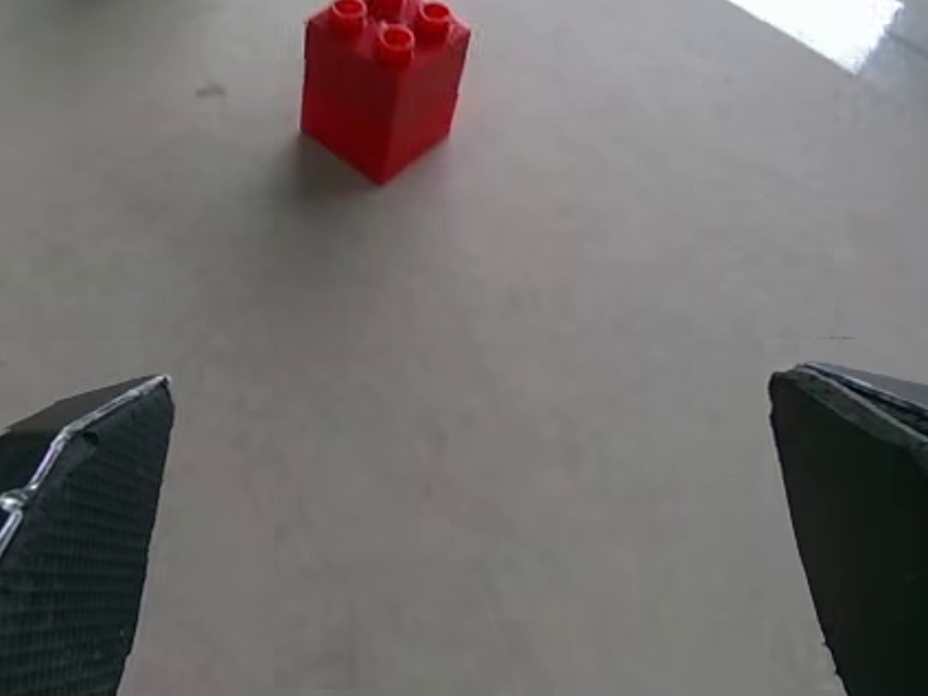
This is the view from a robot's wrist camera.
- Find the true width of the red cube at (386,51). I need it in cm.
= 4.4
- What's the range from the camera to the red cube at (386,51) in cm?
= 19.5
